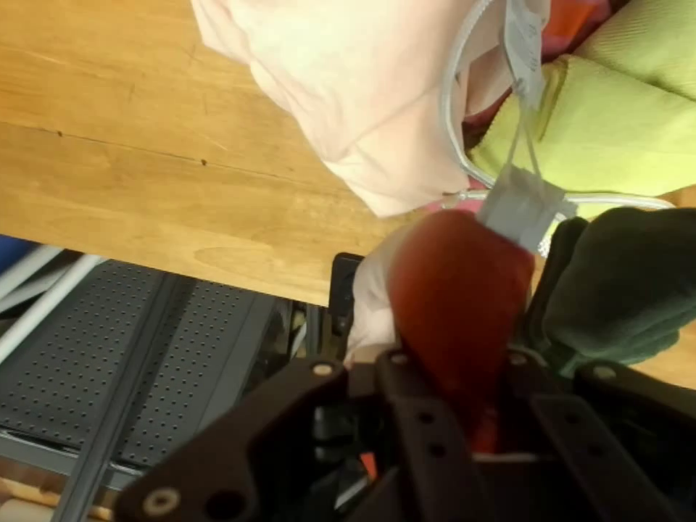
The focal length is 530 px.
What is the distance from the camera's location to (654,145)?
1.064 ft

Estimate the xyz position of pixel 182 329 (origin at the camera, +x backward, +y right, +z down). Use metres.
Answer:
(-1.235, -0.389, 0.161)

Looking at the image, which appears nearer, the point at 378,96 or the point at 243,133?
the point at 378,96

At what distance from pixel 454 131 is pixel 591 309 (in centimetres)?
17.8

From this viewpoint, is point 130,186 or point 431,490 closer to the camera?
point 431,490

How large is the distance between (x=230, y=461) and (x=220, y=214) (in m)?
0.421

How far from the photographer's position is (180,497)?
0.272ft

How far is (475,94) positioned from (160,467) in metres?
0.263

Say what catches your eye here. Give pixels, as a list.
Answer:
- grey tag (522, 59)

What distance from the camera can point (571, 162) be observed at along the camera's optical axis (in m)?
0.342

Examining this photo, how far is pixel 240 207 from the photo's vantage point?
48.2 centimetres

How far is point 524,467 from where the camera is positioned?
0.094 m

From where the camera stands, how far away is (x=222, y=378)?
1175 millimetres

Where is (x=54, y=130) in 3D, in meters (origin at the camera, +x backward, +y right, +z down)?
(-0.467, -0.261, -0.116)

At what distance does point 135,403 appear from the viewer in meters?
1.044

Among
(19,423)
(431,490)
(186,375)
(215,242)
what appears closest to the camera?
(431,490)

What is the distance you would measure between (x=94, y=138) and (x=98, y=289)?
2.850ft

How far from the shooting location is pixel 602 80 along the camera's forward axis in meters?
0.305
